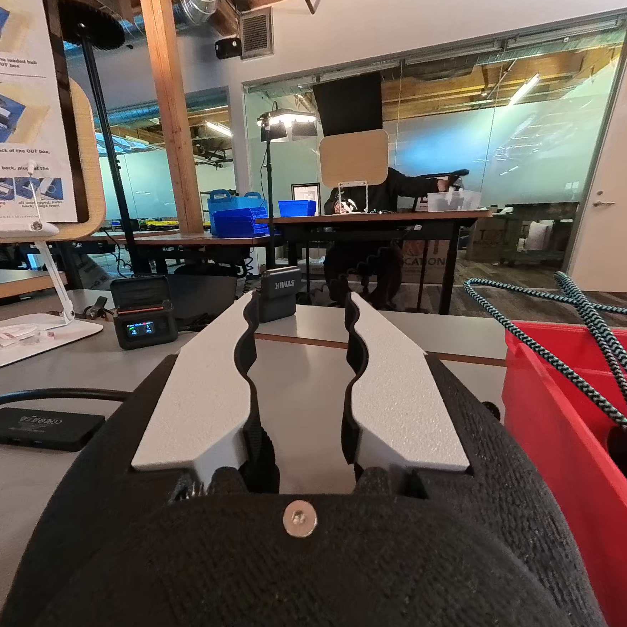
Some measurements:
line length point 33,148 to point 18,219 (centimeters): 10.2
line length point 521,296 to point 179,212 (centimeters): 365.3
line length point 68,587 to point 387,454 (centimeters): 6.0
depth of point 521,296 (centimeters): 317.4
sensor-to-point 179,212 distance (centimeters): 280.2
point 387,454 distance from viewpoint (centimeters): 6.5
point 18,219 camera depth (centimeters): 37.8
